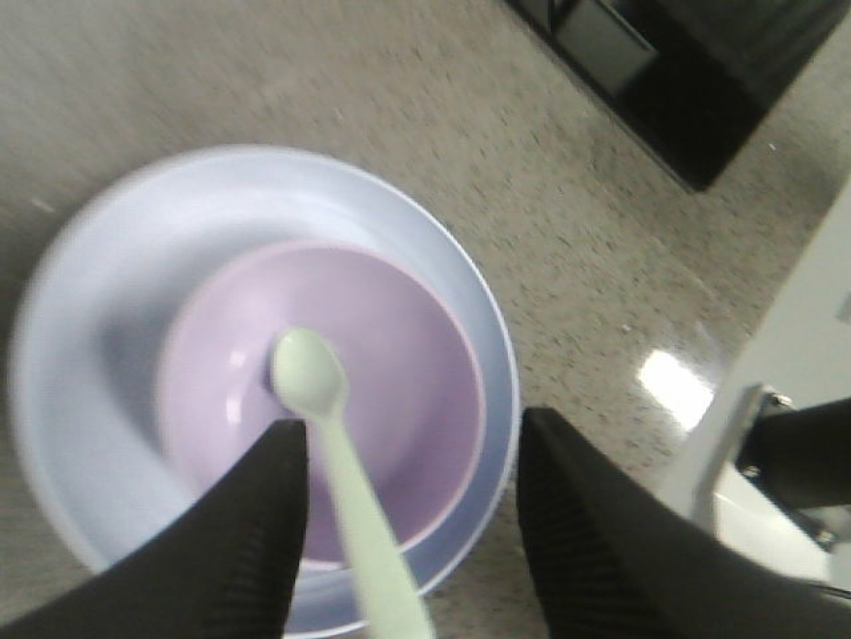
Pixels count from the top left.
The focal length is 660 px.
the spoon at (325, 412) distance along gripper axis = 14.9 centimeters
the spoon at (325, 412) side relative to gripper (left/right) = left
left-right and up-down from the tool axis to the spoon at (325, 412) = left: 3.6 centimeters, down: 8.4 centimeters
